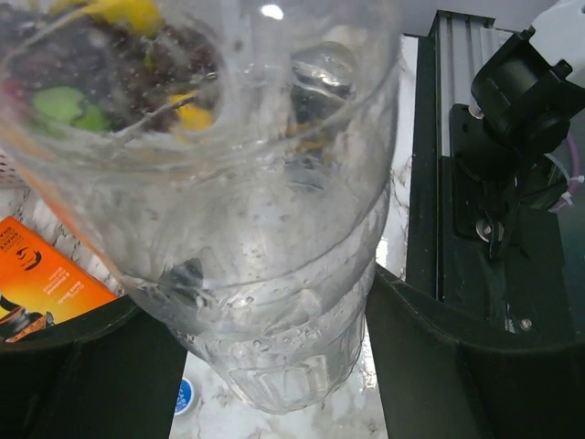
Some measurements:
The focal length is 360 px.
TCP lateral offset to the orange snack pack located at (46, 290): left 20.5 centimeters
viewer distance to the orange snack pack located at (46, 290): 30.1 centimeters
